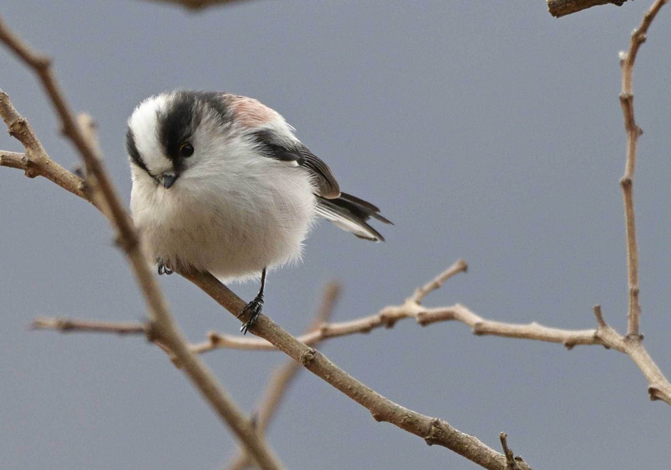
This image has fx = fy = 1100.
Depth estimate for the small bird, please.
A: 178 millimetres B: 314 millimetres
B
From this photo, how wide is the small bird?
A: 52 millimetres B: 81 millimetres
A
